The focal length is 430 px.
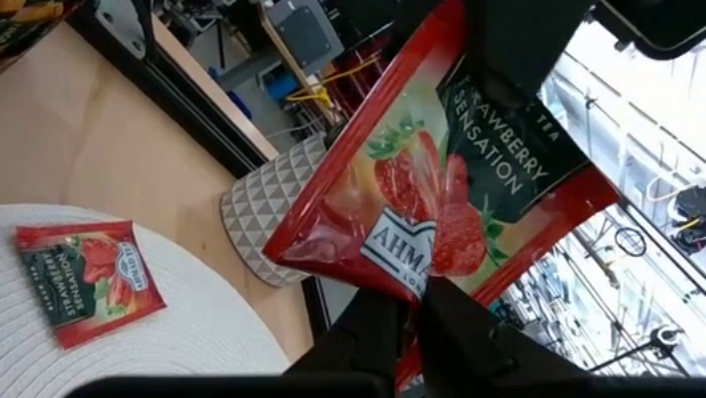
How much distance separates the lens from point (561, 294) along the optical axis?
14.714ft

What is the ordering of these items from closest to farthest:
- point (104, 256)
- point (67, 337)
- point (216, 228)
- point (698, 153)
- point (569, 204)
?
point (569, 204)
point (67, 337)
point (104, 256)
point (216, 228)
point (698, 153)

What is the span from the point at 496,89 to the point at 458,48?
0.013 metres

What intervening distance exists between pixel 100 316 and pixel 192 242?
0.425 feet

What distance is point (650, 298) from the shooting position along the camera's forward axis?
12.351 feet

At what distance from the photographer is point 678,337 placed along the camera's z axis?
11.589 ft

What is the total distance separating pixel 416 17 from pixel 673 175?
4131mm

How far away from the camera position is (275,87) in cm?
371.8

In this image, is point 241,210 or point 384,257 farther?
point 241,210

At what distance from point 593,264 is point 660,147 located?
1400 mm

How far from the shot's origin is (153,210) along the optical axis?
0.337 m

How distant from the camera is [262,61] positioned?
2.381 meters

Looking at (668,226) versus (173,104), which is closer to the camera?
(173,104)

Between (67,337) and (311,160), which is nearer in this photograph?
(67,337)

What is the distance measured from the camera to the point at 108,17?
38.3 cm

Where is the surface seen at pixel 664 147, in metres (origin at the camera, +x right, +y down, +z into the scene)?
(2.529, -0.421, 3.404)

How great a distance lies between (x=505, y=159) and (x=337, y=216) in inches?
1.94

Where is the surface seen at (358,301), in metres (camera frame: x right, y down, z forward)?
(0.001, 0.020, 0.083)

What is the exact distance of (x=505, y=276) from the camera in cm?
11.2

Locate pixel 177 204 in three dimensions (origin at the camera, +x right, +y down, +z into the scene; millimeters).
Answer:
(-151, 5, 373)

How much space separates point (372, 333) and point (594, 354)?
5.072 metres

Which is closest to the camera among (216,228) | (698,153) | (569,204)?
(569,204)

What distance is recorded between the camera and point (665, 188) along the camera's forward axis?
11.458 feet
